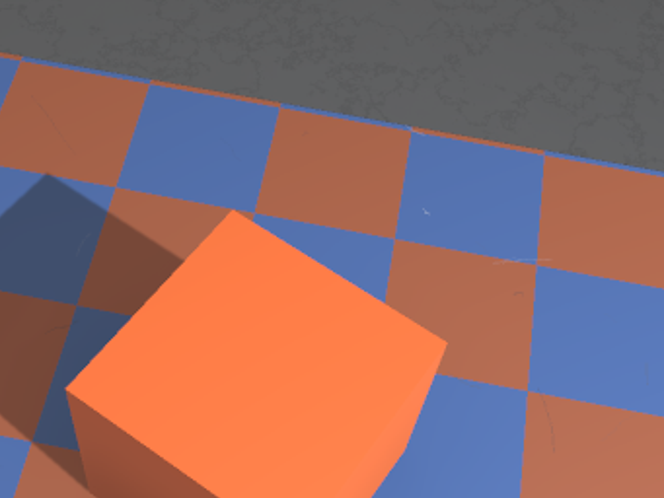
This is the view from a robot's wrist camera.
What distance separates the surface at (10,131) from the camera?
Approximately 28.8 cm

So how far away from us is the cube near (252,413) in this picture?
Approximately 19.3 cm

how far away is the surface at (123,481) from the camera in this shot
Approximately 21.2 cm

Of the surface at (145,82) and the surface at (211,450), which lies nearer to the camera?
The surface at (211,450)

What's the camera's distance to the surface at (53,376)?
Approximately 24.9 cm

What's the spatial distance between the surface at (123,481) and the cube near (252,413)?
Approximately 3.6 cm

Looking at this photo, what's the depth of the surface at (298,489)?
Approximately 18.6 cm

